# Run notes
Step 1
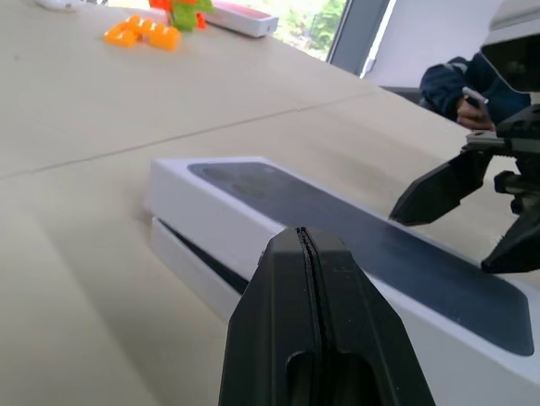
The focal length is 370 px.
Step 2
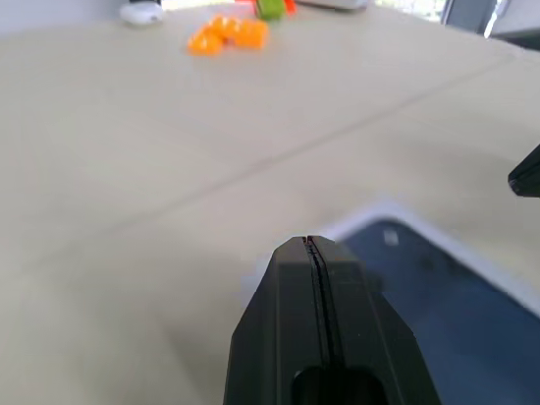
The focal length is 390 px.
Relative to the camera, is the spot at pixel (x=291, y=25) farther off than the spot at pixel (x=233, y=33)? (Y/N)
Y
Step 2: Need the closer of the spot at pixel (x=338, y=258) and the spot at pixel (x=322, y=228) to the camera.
the spot at pixel (x=338, y=258)
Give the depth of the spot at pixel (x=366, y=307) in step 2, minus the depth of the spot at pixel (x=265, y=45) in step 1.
-53.5 centimetres
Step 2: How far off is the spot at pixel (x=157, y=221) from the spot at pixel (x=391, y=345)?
16.1 centimetres
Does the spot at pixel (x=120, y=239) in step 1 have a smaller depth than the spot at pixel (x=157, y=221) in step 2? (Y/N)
Y
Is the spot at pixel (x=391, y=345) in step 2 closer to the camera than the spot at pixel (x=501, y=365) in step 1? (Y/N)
Y
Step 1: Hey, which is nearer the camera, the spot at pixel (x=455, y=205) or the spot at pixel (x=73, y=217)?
the spot at pixel (x=73, y=217)
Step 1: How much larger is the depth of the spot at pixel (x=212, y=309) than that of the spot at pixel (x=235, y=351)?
8.7 centimetres
